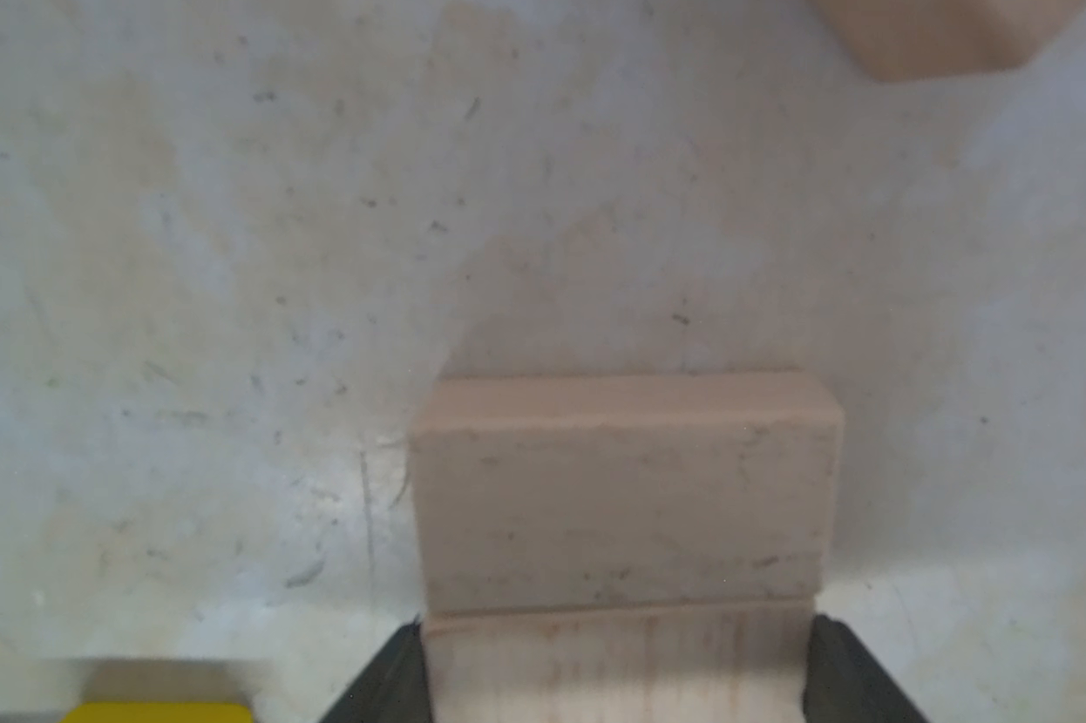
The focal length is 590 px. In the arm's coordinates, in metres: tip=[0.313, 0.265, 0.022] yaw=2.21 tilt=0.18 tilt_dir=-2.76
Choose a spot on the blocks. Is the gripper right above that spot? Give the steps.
Blocks: pixel (619, 497)
Spot straight below the gripper: (630, 620)
Offset right in the image ≈ -0.002 m
Offset up in the image ≈ 0.025 m
Image right, in the arm's axes = (cos(yaw), sin(yaw)) = (cos(2.21), sin(2.21)) = (-0.597, 0.803)
Image up, in the arm's axes = (-sin(yaw), cos(yaw)) = (-0.803, -0.597)
Move = offset right · image right + offset up · image up = -0.002 · (-0.597, 0.803) + 0.025 · (-0.803, -0.597) = (-0.019, -0.017) m
Goal = tip + move = (0.313, 0.265) + (-0.019, -0.017) = (0.294, 0.248) m
Length of the move = √((-0.019)² + (-0.017)²) = 0.025 m
Lined up (within 0.02 m)? 0.025 ≥ 0.02, so no
